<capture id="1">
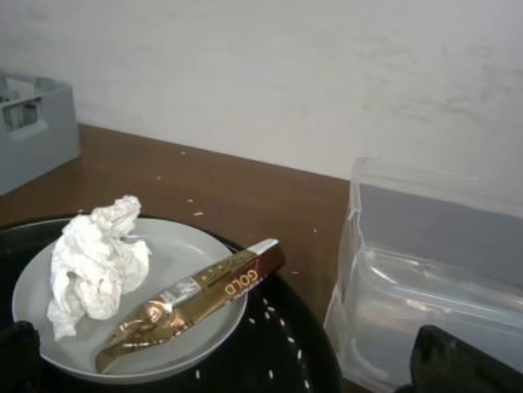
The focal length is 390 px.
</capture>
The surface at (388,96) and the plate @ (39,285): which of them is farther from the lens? The surface at (388,96)
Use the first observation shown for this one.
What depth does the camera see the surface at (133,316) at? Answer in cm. 28.9 cm
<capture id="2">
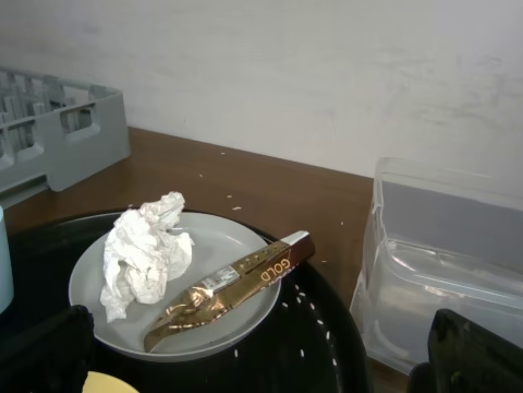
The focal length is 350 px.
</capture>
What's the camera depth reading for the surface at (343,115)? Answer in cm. 58.6 cm
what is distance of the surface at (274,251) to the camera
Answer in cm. 33.1 cm
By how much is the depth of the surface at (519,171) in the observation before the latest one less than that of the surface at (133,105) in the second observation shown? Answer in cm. 10.4 cm
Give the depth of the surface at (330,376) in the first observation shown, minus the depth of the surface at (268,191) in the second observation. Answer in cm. -25.6 cm
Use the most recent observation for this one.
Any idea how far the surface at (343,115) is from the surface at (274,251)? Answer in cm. 33.9 cm
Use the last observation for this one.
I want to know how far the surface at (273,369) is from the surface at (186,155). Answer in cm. 42.2 cm
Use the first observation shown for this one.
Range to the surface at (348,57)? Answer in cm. 55.8 cm
